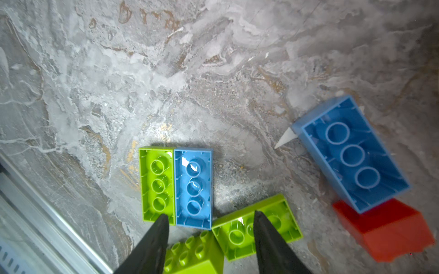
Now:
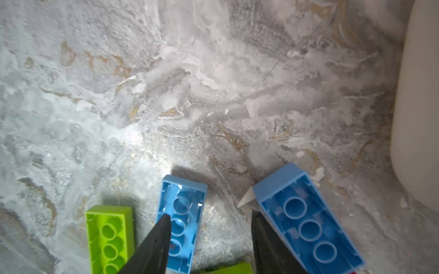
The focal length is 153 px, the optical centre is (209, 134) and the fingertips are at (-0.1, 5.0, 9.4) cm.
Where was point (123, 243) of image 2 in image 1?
[169, 180]
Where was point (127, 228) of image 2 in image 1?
[174, 166]
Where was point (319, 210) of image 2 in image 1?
[361, 140]
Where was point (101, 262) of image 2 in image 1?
[150, 197]
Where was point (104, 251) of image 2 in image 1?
[153, 185]
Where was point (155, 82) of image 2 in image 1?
[200, 32]
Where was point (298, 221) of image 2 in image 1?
[340, 147]
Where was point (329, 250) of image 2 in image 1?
[372, 176]
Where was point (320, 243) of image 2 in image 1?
[363, 168]
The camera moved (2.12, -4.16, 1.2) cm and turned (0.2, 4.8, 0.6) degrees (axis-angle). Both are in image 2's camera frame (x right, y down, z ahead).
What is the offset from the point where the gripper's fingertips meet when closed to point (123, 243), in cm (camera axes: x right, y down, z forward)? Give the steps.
In image 1: (169, 180)
Lens distortion: small
With the camera's turn undone = (169, 180) rotated by (-0.2, -4.8, -0.6) degrees = (155, 182)
Parallax in y = 182 - 243 = -61 px
Pixels from centre = 182 - 134 = 48 px
Depth = (focal length × move down - pixels from centre × move ahead) / parallax = (153 × (-4.16) - 48 × 1.2) / (-61) = (-636.48 - 57.6) / (-61) = -694.08 / (-61) = 11.4 cm
Right of the camera ≈ -6.4 cm
Down from the camera ≈ 7.6 cm
From the fingertips = (right, down, depth) - fingertips = (-6.4, 7.6, 11.4) - (-0.1, 5.0, 9.4) = (-6.3, 2.6, 2.0) cm
Between the fingers? no
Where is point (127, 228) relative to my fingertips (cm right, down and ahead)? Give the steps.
In image 1: (174, 166)
Lens distortion: small
With the camera's turn undone = (174, 166) rotated by (-0.2, -4.8, -0.6) degrees = (161, 168)
Parallax in y = 168 - 228 = -60 px
Pixels from centre = 168 - 134 = 34 px
Depth = (focal length × move down - pixels from centre × move ahead) / parallax = (153 × (-4.16) - 34 × 1.2) / (-60) = (-636.48 - 40.8) / (-60) = -677.28 / (-60) = 11.3 cm
Right of the camera ≈ -6.0 cm
Down from the camera ≈ 6.5 cm
From the fingertips = (right, down, depth) - fingertips = (-6.0, 6.5, 11.3) - (-0.1, 5.0, 9.4) = (-5.9, 1.5, 1.9) cm
Between the fingers? no
